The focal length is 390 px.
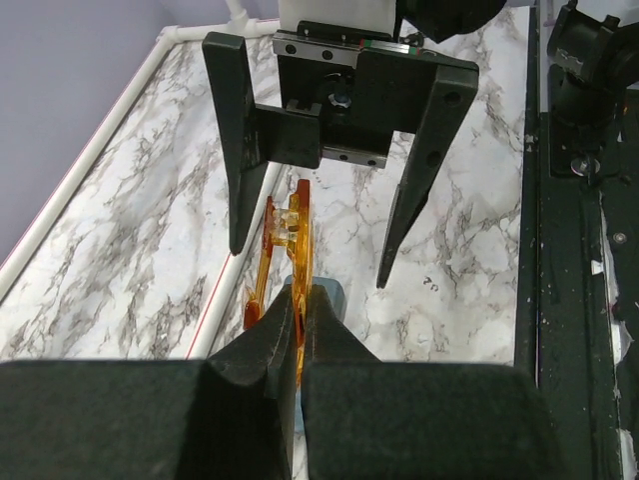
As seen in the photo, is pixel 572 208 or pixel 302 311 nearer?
pixel 302 311

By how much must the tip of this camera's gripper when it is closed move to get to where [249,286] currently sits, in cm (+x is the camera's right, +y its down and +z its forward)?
(-8.7, 3.4, 34.7)

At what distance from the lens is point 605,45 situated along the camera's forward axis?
373mm

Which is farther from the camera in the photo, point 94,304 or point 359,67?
point 94,304

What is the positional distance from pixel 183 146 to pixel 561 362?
0.624m

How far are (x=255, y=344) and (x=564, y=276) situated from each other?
0.418m

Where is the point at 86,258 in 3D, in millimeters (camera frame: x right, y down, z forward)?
(-361, 21, 592)

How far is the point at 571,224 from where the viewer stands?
434mm

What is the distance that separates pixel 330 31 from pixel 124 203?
544mm

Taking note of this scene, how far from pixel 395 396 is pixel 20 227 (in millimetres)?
780

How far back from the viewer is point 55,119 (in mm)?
666

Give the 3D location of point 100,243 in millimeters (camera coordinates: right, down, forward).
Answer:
(-345, -2, 601)

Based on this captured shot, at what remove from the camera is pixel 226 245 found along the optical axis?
53.8 centimetres

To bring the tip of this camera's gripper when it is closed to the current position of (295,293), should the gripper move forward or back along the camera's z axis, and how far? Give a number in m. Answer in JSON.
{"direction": "back", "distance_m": 0.027}

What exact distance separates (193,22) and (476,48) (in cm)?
63.3

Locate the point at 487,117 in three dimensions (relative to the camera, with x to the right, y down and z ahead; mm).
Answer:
(229, -177, 541)

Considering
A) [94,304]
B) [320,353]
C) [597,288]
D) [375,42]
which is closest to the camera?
[320,353]

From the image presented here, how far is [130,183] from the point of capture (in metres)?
0.656

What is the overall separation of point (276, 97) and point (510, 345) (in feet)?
1.744

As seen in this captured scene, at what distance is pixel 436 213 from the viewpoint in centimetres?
48.3

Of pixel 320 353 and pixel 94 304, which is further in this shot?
pixel 94 304

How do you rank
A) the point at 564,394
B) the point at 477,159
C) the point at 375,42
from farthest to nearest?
the point at 477,159 > the point at 564,394 > the point at 375,42

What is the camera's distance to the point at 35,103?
635mm

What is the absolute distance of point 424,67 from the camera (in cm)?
19.3

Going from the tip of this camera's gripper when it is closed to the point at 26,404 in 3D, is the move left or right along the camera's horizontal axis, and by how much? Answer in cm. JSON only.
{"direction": "left", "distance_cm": 1.7}

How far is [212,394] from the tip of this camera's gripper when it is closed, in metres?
0.107

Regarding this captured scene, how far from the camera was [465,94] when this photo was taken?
0.611ft
